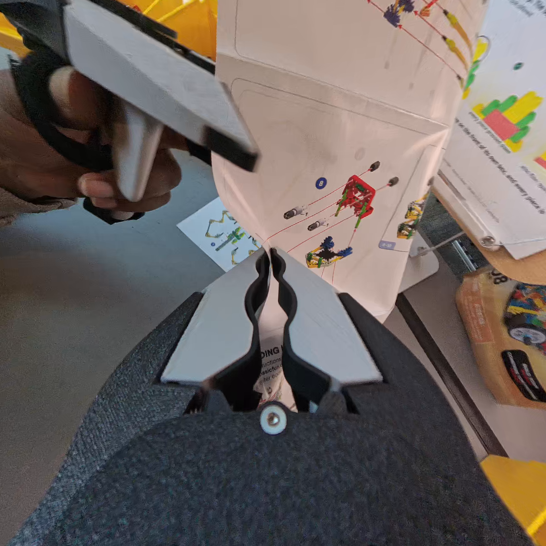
distance from camera to the surface at x=355, y=7 (centimetres): 11
sensor-to-surface at x=477, y=422 distance (centimetres): 35
range delta the surface at x=91, y=202 minus the surface at x=246, y=50 (centimetres): 7
